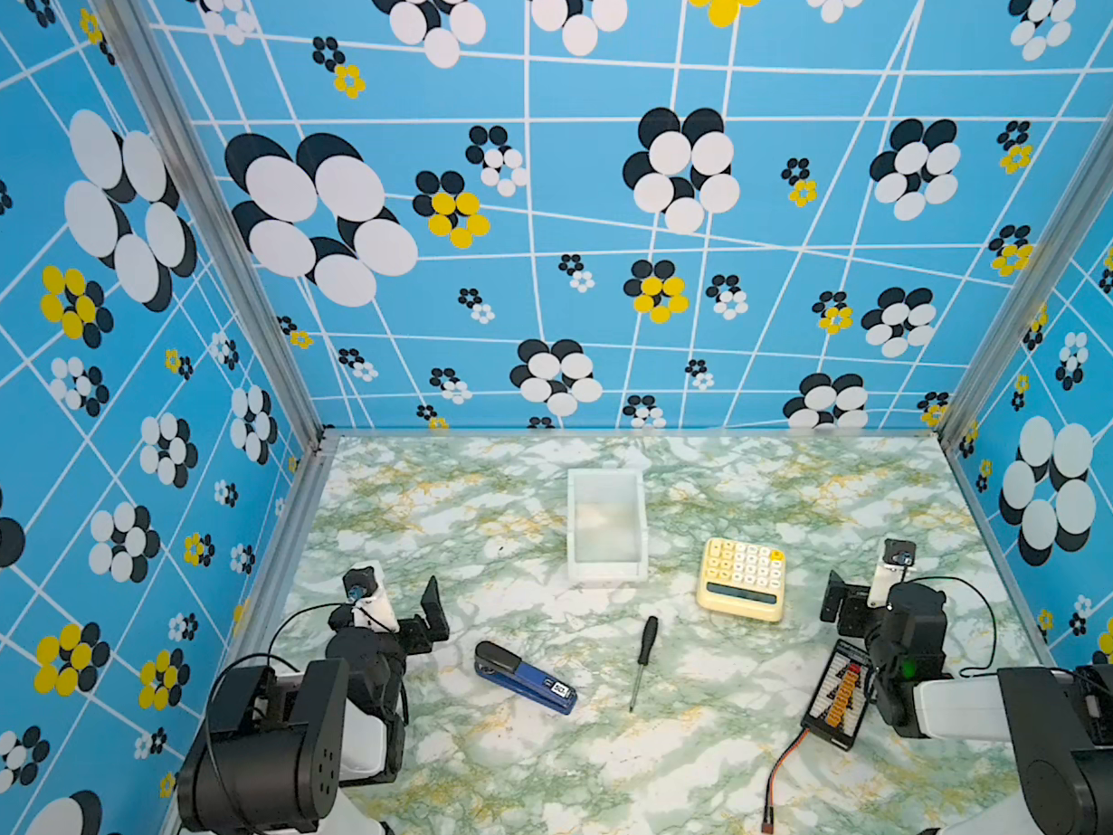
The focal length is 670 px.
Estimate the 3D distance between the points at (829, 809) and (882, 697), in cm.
18.9
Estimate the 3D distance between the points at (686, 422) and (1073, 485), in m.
0.612
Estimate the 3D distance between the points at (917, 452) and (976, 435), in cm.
11.0
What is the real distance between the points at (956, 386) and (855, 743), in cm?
68.3
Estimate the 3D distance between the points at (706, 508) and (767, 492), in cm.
11.4
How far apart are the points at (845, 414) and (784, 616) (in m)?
0.457
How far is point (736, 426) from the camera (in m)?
1.259
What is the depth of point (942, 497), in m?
1.128
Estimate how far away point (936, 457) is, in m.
1.191
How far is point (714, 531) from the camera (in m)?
1.089
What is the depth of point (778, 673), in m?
0.929
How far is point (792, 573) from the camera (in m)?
1.033
